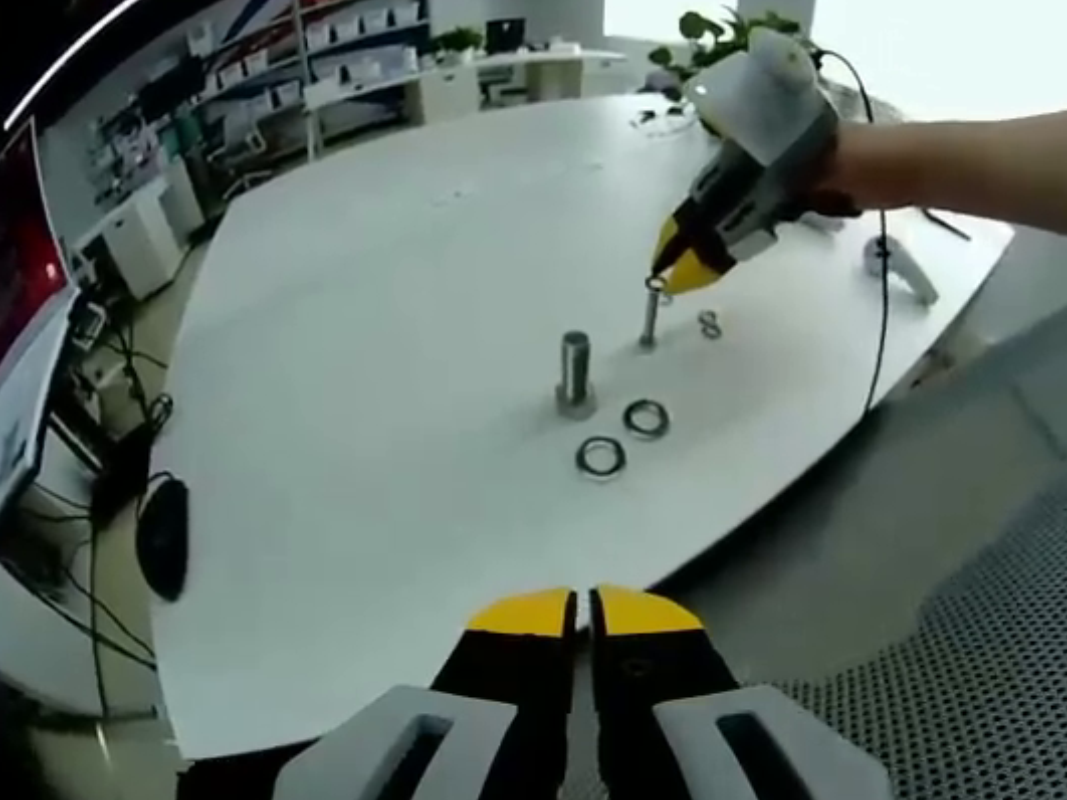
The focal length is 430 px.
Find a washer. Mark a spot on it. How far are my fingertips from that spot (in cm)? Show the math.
Where the fingertips would meet: at (564, 558), depth ≈ 12.4 cm
Washer: at (599, 443), depth ≈ 31.2 cm
Ahead = object depth − fingertip depth = 31.2 − 12.4 = 18.8 cm
Right of the fingertips ≈ 2.2 cm
Down from the fingertips ≈ -1.5 cm
Distance = √(ahead² + right² + down²) = √(18.8² + 2.2² + (-1.5)²) = 19.0 cm
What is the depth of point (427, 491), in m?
0.287
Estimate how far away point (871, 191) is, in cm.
20.0
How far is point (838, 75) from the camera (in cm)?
152.4
